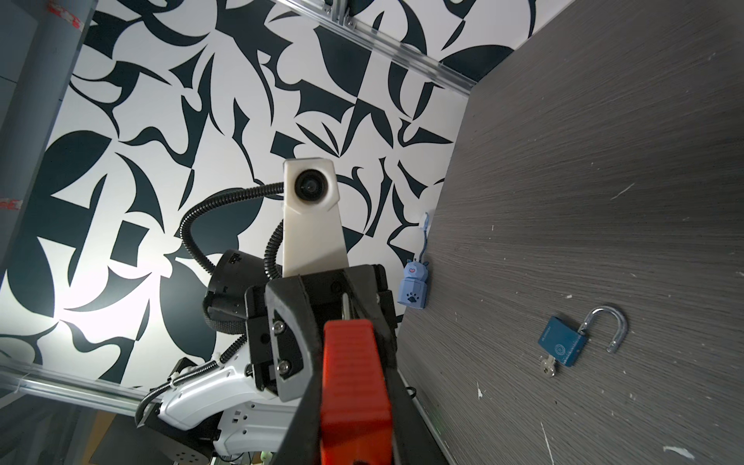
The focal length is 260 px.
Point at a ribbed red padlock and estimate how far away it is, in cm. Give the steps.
Position in the image: (357, 395)
Endpoints: (322, 392), (387, 392)
Span in pixels = 387 - 322 = 65 px
True span ≈ 1.9 cm
Depth = focal length · true span / span in pixels = 260 · 1.9 / 65 = 7.6 cm
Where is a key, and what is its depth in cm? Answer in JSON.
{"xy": [548, 366], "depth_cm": 28.7}
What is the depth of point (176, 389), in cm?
35.9
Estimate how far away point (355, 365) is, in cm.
8.4
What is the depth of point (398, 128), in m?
0.751
